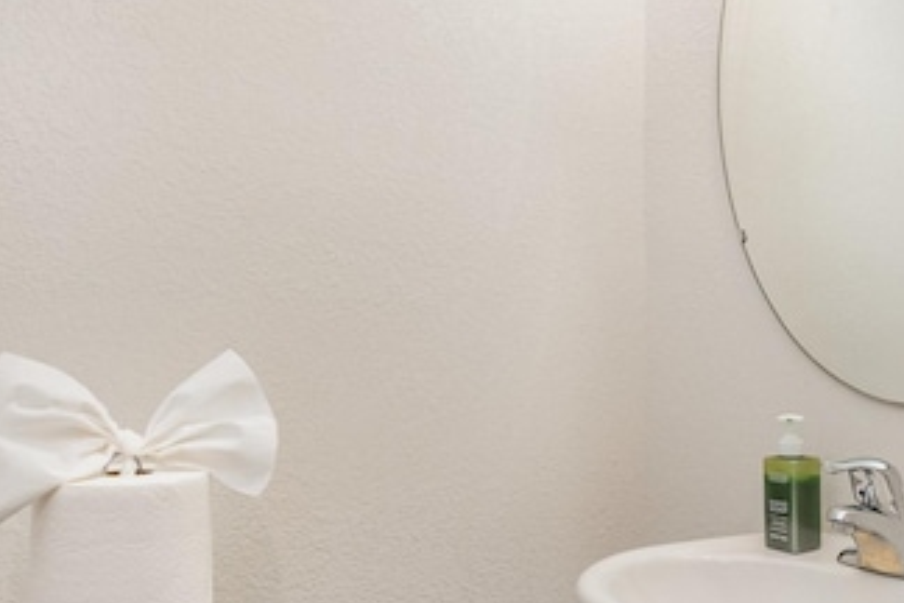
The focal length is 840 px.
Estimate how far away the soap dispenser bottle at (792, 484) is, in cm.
101.6
